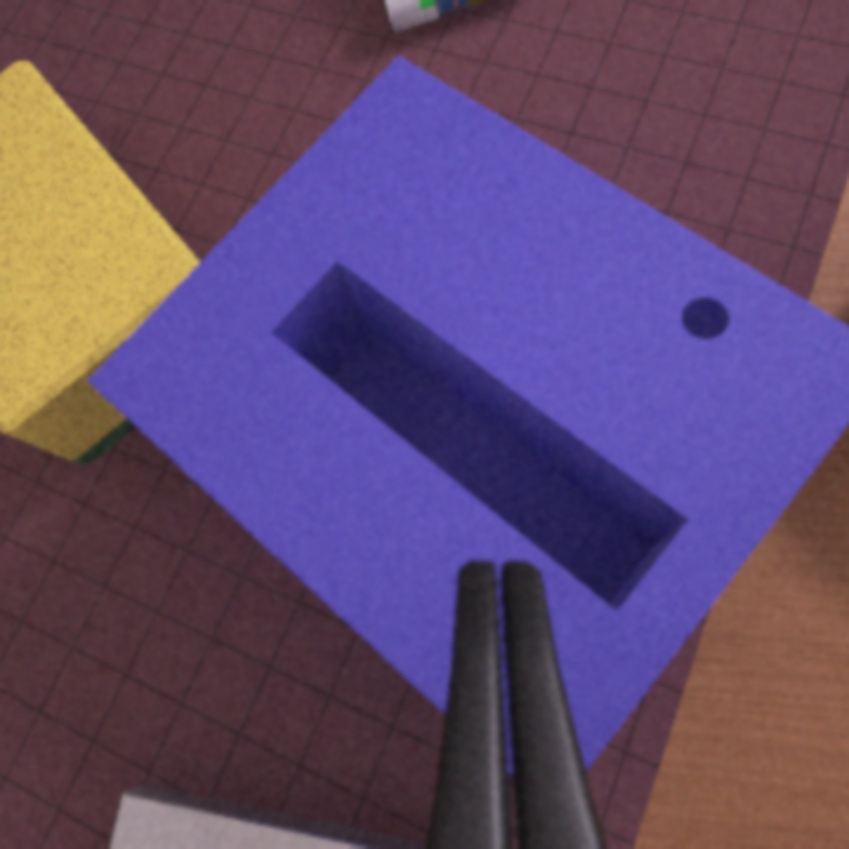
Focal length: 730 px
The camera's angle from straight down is 19 deg.
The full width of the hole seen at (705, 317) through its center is 10 mm.
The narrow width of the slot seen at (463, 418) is 23 mm.
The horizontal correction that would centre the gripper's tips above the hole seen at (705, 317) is 71 mm.
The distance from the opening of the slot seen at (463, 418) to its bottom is 42 mm.
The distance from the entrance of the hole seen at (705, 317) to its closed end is 8 mm.
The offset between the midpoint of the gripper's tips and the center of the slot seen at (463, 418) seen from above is 36 mm.
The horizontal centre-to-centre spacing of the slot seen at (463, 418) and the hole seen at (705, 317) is 56 mm.
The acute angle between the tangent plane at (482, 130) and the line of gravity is 90 deg.
